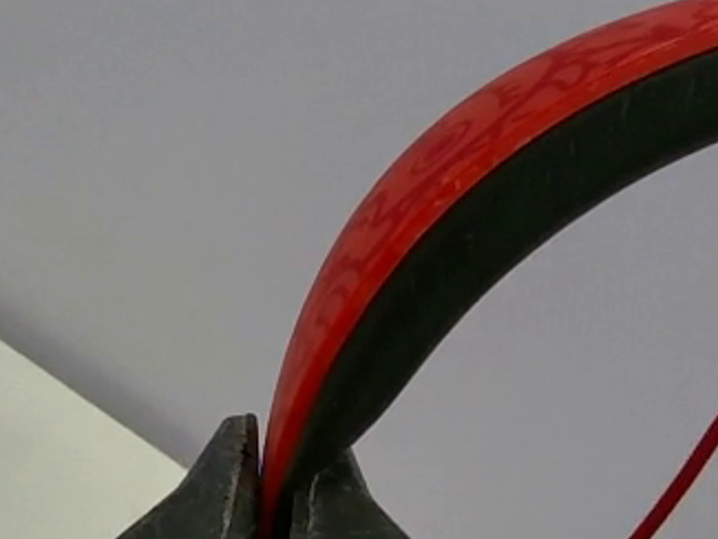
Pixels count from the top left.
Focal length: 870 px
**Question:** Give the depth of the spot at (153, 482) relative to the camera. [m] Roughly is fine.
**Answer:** Maybe 0.67 metres.

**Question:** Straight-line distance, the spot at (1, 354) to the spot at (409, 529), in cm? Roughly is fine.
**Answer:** Approximately 36 centimetres.

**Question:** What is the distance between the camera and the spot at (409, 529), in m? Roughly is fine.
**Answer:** The spot at (409, 529) sits about 0.73 metres away.

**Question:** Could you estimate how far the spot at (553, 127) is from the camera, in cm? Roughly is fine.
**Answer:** It's 10 centimetres away.

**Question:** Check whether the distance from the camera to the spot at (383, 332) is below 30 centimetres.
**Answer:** yes

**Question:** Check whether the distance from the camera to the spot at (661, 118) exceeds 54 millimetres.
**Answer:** yes

